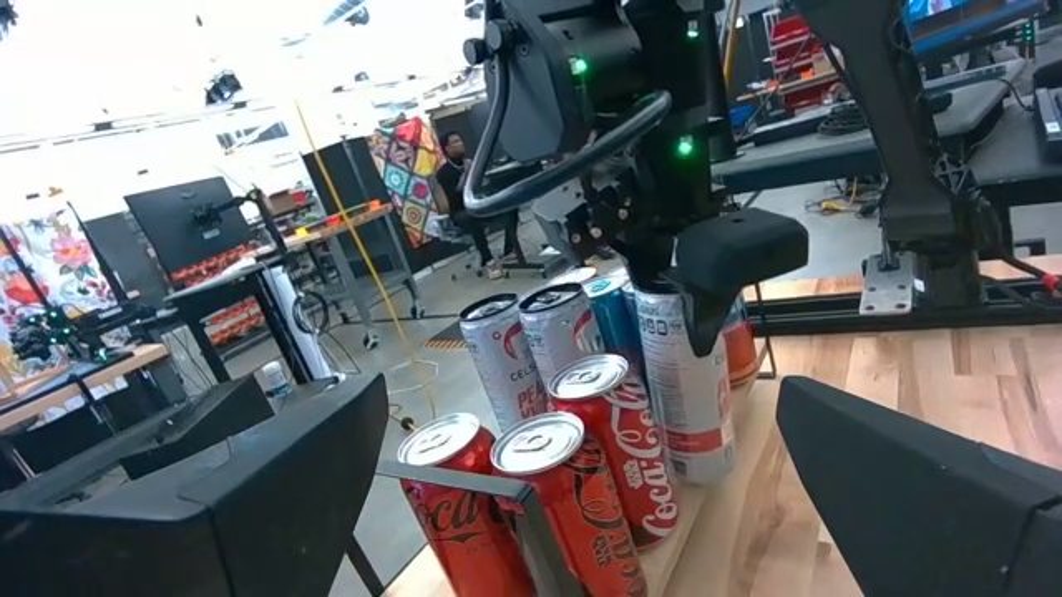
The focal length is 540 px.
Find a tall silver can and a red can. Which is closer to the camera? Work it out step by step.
Tall silver can: pixel (561, 330), depth ≈ 40.6 cm
Red can: pixel (599, 392), depth ≈ 32.6 cm
Compare the depths: 32.6 < 40.6
Answer: red can
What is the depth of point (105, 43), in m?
4.333
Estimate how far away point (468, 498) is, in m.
0.314
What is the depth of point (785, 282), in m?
0.785
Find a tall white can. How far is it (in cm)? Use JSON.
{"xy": [687, 380], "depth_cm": 37.9}
